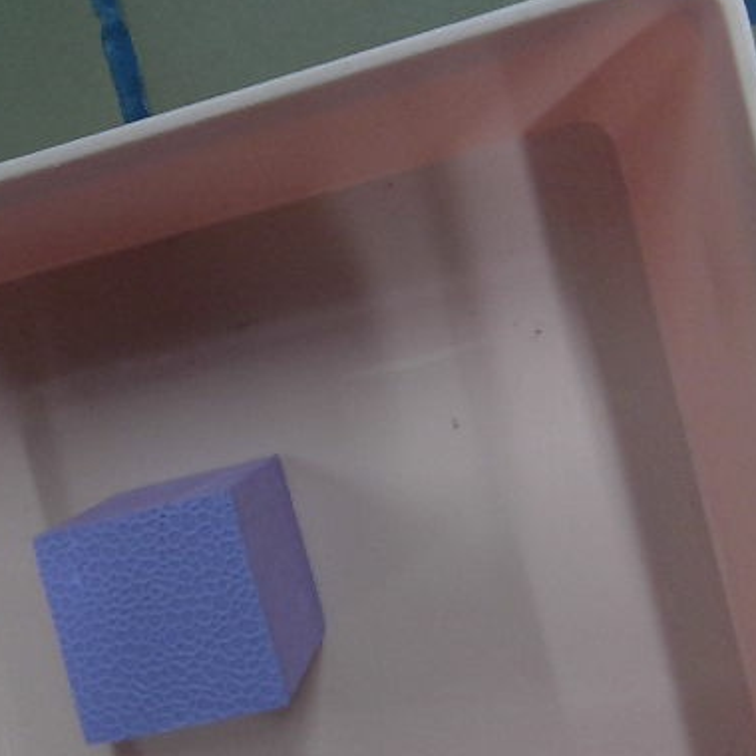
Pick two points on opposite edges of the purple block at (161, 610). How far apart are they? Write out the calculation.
True size ≈ 8.2 cm
Edge pixels: (57, 638), (311, 571)
Apparent size = sqrt((311 - 57)^2 + (638 - 571)^2) = 263 px
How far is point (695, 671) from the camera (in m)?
0.295
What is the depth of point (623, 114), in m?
0.273
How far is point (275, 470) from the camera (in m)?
0.303
